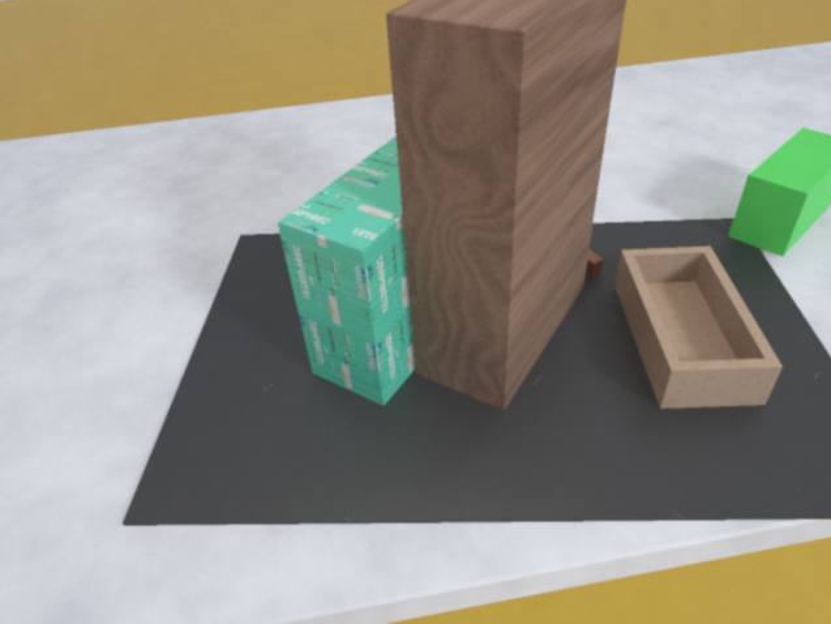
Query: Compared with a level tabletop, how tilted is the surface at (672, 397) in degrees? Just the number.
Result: 90
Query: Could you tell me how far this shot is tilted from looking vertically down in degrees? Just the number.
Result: 49
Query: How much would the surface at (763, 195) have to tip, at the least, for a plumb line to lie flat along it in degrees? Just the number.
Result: 0
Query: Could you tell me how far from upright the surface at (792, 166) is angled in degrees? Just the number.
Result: 90
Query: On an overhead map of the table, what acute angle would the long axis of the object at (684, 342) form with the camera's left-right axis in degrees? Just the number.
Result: 90
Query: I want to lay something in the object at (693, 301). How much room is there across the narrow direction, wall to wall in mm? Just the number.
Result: 52
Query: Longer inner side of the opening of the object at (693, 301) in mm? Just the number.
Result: 113
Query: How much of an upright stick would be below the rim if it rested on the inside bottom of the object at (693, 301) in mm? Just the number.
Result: 28
